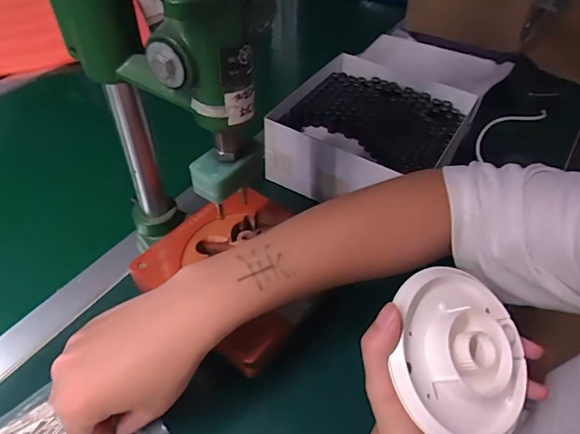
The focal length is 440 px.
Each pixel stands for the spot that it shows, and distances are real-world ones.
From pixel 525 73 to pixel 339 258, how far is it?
0.62m

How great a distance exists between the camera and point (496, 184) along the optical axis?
0.34 m

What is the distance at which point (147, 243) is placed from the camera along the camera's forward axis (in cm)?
46.7

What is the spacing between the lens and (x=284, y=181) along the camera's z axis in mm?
561

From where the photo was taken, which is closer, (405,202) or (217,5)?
(217,5)

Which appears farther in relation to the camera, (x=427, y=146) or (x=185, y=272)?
(x=427, y=146)

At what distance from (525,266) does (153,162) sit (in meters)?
0.33

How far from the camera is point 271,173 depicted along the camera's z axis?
1.853 feet

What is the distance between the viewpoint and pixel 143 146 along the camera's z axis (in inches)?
15.75

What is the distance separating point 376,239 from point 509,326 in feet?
0.42

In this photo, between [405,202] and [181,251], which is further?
[181,251]

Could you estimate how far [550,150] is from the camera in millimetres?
704

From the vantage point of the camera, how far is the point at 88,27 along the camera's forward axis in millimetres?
302

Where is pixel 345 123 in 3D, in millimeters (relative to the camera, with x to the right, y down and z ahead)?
(72, -120, 564)

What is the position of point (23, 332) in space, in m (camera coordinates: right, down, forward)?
(-0.272, 0.118, 0.446)

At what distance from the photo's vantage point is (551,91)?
703mm

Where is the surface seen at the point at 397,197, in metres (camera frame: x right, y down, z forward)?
(0.084, -0.015, 0.343)

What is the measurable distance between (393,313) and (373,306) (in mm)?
82

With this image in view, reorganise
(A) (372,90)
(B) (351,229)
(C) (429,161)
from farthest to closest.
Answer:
(A) (372,90) > (C) (429,161) > (B) (351,229)

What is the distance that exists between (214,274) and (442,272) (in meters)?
0.17

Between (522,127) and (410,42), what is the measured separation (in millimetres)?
268

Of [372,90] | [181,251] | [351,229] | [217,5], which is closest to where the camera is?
[217,5]

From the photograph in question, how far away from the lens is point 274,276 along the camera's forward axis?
11.83 inches
